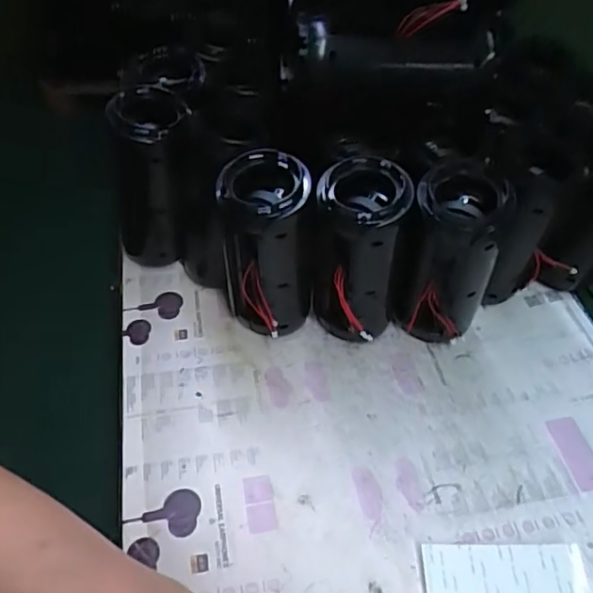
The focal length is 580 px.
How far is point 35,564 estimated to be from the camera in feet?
0.873

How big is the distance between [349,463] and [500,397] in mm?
131

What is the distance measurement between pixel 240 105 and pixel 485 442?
1.033 ft

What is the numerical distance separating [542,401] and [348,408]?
0.147m

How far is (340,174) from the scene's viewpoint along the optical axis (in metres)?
0.390

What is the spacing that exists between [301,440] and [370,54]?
0.270 metres

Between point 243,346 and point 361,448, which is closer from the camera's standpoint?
point 361,448

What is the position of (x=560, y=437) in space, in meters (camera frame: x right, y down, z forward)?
(0.191, 0.102, 0.421)

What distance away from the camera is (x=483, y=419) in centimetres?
43.0

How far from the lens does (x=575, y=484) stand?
0.398 meters

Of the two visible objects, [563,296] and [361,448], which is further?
[563,296]

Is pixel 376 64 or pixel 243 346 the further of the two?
pixel 243 346

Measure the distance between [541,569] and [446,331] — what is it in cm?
17.1

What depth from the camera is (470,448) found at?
16.29 inches

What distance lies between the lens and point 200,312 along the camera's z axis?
19.27 inches

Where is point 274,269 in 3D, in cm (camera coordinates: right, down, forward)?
(-1.5, -1.9, 40.3)

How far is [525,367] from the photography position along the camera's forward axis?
1.516ft

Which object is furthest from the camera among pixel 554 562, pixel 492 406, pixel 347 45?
pixel 492 406

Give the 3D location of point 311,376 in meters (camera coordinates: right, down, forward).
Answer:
(0.011, 0.061, 0.445)

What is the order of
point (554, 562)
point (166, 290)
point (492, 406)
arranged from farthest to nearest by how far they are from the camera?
point (166, 290), point (492, 406), point (554, 562)

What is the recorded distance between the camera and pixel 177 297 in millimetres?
499

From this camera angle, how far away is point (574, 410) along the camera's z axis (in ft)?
1.425

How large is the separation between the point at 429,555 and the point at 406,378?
0.135 metres
